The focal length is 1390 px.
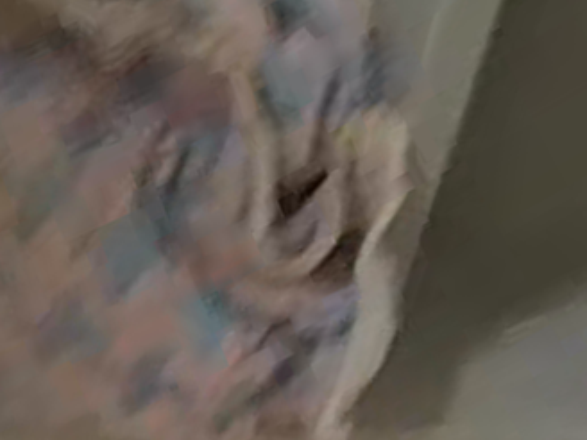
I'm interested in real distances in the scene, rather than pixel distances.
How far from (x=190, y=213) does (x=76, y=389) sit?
58 millimetres

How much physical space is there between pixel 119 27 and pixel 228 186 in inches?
2.10

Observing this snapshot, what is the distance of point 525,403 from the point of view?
1.560ft

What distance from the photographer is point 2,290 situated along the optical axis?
37.1cm

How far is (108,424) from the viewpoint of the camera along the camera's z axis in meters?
0.393

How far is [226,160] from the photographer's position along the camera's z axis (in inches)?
15.30

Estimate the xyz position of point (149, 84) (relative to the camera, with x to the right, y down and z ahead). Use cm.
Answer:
(-4.1, -3.8, 39.6)

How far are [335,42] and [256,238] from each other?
6.2cm

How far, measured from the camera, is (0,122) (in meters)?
0.372

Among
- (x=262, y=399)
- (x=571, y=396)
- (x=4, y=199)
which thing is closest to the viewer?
(x=4, y=199)

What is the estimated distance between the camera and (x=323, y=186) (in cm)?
38.9

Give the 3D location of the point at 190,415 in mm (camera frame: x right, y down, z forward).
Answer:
(-29, 55, 395)

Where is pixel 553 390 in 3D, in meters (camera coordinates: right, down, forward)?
(0.082, 0.054, 0.475)

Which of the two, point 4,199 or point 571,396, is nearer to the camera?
point 4,199

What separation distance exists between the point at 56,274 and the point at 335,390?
0.269 ft

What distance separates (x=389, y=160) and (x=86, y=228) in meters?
0.083

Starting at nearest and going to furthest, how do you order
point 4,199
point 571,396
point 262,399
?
point 4,199, point 262,399, point 571,396

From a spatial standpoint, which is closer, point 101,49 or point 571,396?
point 101,49

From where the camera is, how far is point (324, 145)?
0.388 metres

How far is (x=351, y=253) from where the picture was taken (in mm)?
390

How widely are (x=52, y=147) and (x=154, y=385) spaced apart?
0.071 metres

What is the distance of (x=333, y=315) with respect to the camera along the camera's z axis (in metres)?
0.391
